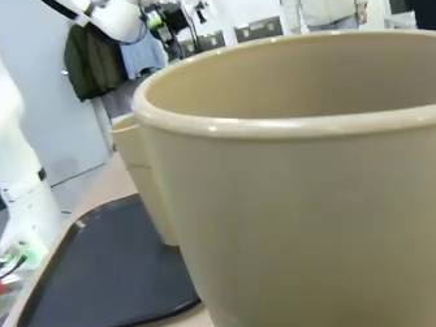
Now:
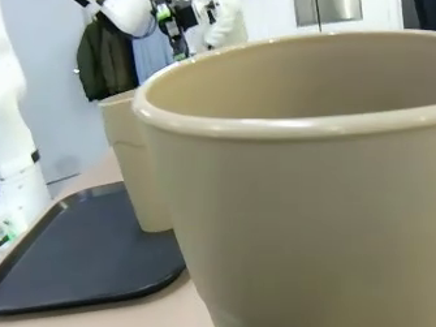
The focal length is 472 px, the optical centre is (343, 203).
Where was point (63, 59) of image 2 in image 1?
[50, 62]
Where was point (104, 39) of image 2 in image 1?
[90, 40]
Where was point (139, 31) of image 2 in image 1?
[130, 38]
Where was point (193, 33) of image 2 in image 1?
[184, 34]
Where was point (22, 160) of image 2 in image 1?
[30, 180]
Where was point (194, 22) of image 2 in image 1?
[185, 24]
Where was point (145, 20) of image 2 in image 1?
[135, 26]
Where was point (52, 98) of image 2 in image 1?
[44, 103]
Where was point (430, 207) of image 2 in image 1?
moved
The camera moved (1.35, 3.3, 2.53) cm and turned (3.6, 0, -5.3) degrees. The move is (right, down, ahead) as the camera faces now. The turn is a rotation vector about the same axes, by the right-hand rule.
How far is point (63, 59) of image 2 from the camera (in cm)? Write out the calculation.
Match in image 1: (50, 62)
Lens distortion: too large to triangulate
Estimated depth: about 362.2 cm
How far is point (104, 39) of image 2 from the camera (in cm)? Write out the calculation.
Match in image 1: (90, 40)
Lens distortion: too large to triangulate
Estimated depth: about 336.4 cm
